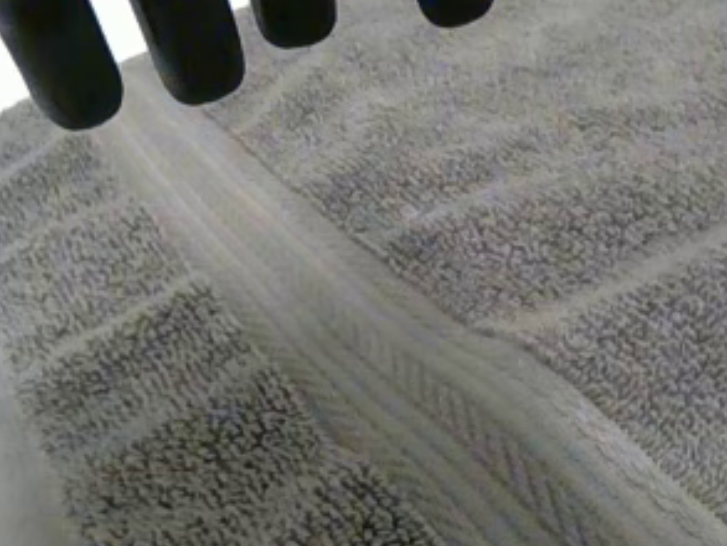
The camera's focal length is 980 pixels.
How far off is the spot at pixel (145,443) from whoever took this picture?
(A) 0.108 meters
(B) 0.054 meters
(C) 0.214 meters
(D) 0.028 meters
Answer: C
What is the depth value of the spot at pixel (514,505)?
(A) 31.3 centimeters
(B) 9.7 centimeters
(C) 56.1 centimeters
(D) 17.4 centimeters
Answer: D
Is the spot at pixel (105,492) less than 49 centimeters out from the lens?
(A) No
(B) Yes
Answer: B
